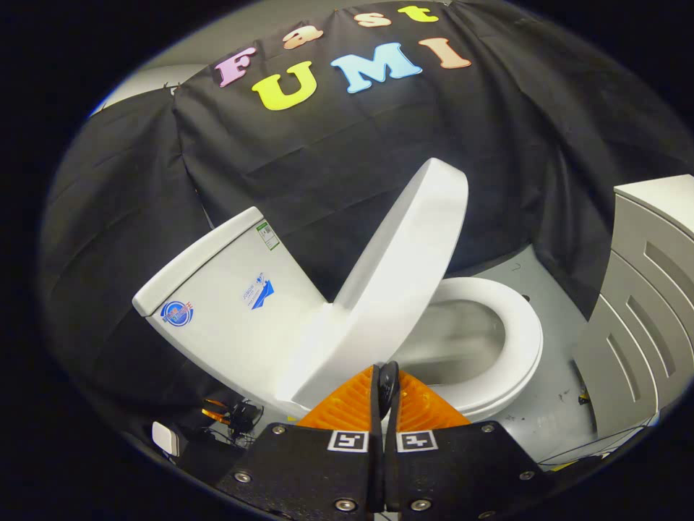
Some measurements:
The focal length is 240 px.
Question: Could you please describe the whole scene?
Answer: A wide-angle camera looks over a gripper with orange fingers towards a white toilet with its lid partly raised. Behind it hangs a black cloth with colourful letters spelling "Fast UMI". On the right stands a pale piece of furniture with slots in its front.

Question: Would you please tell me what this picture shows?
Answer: A gripper with orange fingers is in front of a white toilet whose lid is partly raised, with a black cloth hanging behind it.

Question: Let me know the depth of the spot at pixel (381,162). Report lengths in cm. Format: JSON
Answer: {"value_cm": 93.2}

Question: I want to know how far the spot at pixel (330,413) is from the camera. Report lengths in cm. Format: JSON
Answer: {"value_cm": 8.9}

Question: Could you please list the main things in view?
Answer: Toilet, black cloth, colourful letters, grey-white slotted furniture, gripper

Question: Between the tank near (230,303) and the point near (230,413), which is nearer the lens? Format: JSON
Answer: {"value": "tank"}

